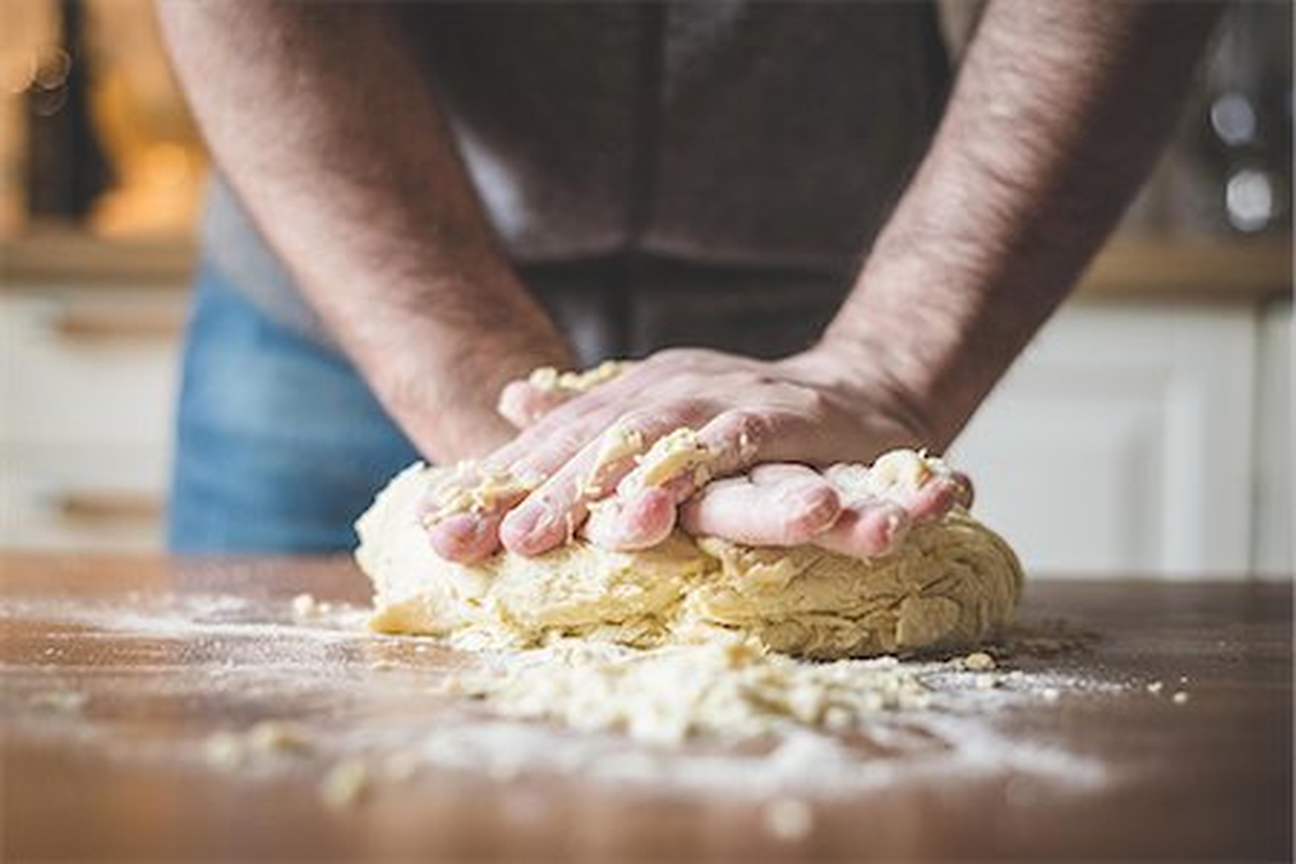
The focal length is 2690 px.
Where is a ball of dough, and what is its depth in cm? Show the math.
Location: (698, 586)
Endpoints: (364, 568), (1020, 586)
Size in the image = sqrt((1020 - 364)^2 + (586 - 568)^2) = 656 px
Actual size: about 24.0 cm
Distance from the camera = focal length * actual size / size in the image = 2690 * 24.0 / 656 = 98.4 cm
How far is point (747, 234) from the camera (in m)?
1.38
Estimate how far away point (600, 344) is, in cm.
137.0
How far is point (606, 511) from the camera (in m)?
0.96
